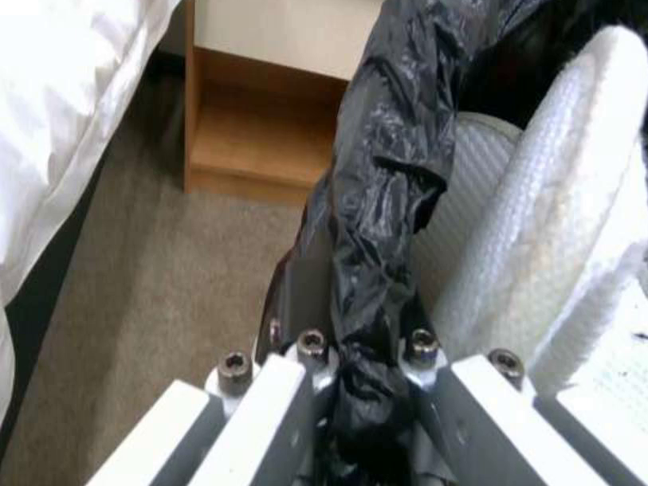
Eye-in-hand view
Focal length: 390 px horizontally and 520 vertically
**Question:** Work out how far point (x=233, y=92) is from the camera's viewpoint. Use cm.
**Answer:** 102.6cm

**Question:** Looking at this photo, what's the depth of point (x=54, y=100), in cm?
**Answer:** 27.3cm

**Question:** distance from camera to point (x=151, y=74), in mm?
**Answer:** 1069mm

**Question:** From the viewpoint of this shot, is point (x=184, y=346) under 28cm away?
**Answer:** no

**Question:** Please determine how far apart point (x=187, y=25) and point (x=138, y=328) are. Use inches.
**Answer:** 16.4in

